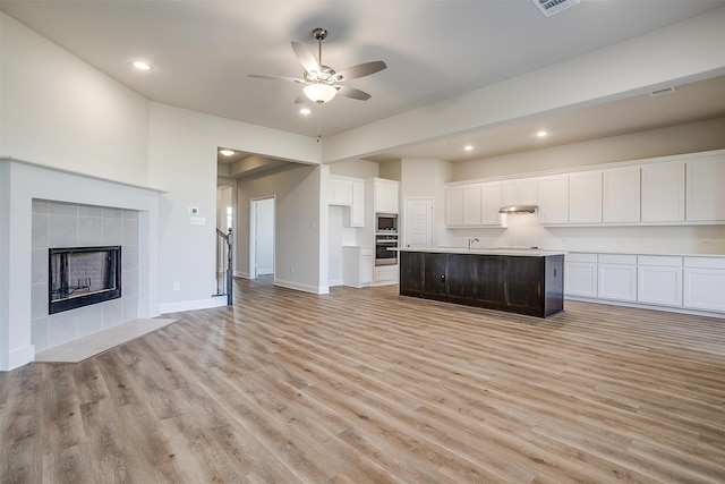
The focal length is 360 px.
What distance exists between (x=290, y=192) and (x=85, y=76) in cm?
419

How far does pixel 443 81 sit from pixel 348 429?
12.7 feet

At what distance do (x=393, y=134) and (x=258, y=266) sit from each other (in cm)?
661

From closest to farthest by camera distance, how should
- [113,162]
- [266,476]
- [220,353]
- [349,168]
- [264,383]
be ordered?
[266,476] → [264,383] → [220,353] → [113,162] → [349,168]

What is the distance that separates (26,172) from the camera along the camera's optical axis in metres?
3.14

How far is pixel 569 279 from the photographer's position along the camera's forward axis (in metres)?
6.52

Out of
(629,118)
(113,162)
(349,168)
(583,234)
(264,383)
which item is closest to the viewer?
(264,383)

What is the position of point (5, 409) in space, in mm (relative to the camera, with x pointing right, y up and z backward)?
(-2316, -1087, -2322)

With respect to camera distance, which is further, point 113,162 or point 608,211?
point 608,211

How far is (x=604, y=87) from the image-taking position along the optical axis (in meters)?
3.56

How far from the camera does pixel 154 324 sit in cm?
452

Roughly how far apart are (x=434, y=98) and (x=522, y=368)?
138 inches

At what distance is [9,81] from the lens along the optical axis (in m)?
3.13

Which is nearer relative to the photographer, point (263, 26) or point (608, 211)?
point (263, 26)

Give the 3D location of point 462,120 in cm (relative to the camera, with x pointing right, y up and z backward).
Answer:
(131, 158, -468)

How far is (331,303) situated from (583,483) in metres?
4.66

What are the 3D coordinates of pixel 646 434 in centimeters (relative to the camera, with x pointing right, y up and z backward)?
(163, -111, -206)

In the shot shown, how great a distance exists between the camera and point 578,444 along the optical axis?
6.44ft

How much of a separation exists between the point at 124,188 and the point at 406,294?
185 inches

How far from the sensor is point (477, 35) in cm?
335

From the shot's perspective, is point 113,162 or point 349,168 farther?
point 349,168

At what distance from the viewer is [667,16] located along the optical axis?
9.95 ft

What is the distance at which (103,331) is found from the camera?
4.17 meters
